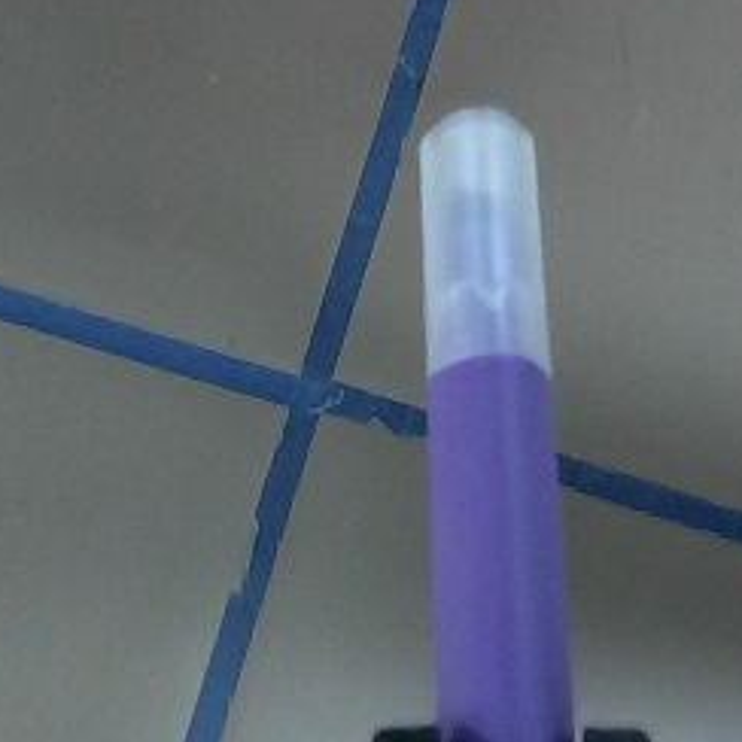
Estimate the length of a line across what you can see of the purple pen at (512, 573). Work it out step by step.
True size ≈ 1.5 cm
Endpoints: (432, 580), (566, 570)
Size in pixels = sqrt((566 - 432)^2 + (580 - 570)^2) = 134 px
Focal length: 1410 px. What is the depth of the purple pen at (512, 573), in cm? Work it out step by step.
Depth = focal length * true size / size in pixels = 1410 * 1.5 / 134 = 15.8 cm
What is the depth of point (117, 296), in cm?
42.4
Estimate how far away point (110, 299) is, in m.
0.423
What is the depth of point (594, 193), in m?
0.436
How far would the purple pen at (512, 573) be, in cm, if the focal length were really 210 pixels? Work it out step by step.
Depth = focal length * true size / size in pixels = 210 * 1.5 / 134 = 2.4 cm
